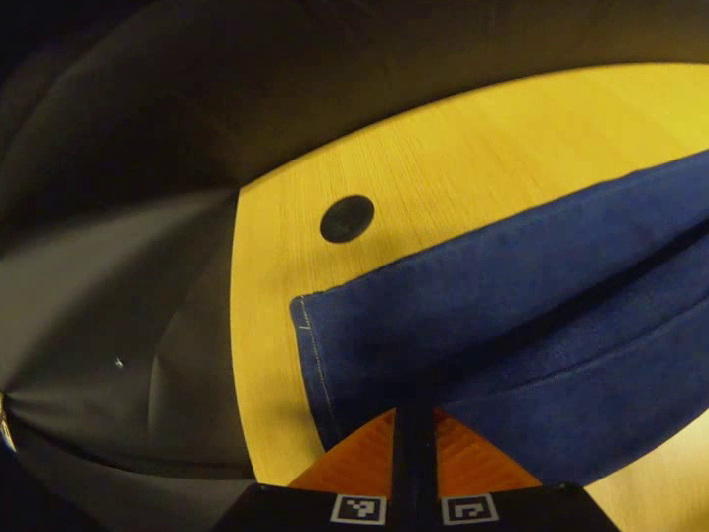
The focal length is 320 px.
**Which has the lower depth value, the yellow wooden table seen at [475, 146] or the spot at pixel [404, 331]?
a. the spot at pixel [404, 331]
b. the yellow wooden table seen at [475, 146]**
a. the spot at pixel [404, 331]

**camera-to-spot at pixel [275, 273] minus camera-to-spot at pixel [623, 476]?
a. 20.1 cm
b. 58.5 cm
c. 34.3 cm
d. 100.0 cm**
a. 20.1 cm

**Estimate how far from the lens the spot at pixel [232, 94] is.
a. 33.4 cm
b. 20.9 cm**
b. 20.9 cm

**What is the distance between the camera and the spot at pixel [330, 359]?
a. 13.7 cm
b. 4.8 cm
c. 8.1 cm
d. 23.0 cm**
d. 23.0 cm

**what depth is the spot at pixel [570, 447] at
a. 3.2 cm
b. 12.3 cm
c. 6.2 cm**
b. 12.3 cm

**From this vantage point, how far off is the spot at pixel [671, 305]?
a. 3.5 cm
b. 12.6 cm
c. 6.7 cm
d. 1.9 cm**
b. 12.6 cm

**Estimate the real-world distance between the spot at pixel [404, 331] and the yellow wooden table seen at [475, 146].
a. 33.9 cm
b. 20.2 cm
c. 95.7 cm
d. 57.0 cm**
b. 20.2 cm

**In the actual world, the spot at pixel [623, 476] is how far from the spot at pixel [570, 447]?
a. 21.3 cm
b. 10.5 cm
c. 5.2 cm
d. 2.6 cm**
c. 5.2 cm

